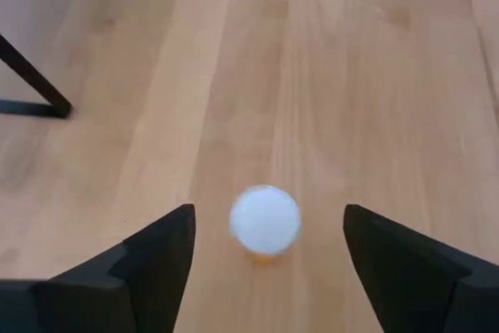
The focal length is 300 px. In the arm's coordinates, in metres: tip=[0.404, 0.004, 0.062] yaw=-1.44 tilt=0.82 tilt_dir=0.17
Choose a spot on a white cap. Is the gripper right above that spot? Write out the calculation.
White cap: at (264, 219)
Spot straight below the gripper: (268, 222)
Error right in the picture ~ -0.001 m
Error up in the picture ~ 0.001 m
Picture right, in the arm's axes = (cos(yaw), sin(yaw)) = (cos(-1.44), sin(-1.44)) = (0.130, -0.991)
Picture up, in the arm's axes = (-sin(yaw), cos(yaw)) = (0.991, 0.130)
Move = error right * picture right + error up * picture up = -0.001 * (0.130, -0.991) + 0.001 * (0.991, 0.130) = (0.001, 0.001) m
Goal = tip + move = (0.404, 0.004) + (0.001, 0.001) = (0.405, 0.005) m
Length of the move = sqrt(0.001**2 + 0.001**2) = 0.001 m
Lined up (within 0.02 m)? 0.001 < 0.02, so yes
